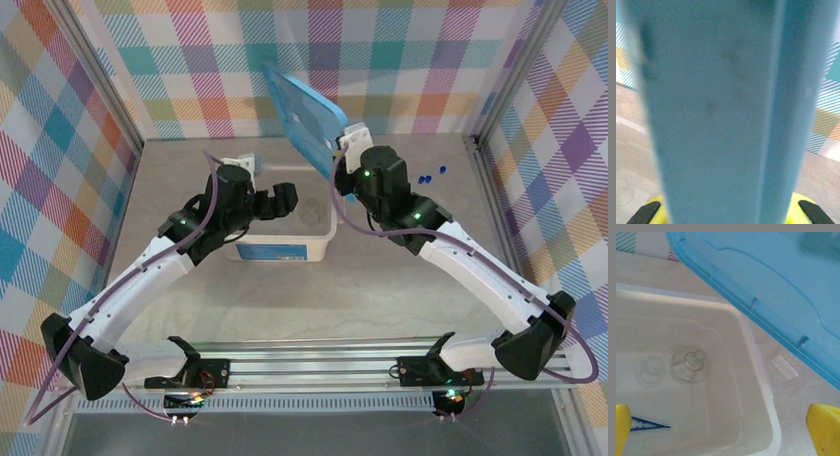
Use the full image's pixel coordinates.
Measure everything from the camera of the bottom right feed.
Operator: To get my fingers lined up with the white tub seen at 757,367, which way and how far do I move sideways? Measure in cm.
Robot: Right 5.9 centimeters
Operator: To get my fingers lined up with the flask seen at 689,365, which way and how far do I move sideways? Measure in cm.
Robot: Left 5.3 centimeters
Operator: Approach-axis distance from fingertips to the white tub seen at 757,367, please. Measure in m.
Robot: 0.160 meters
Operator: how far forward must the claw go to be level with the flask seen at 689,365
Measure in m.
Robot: 0.231 meters
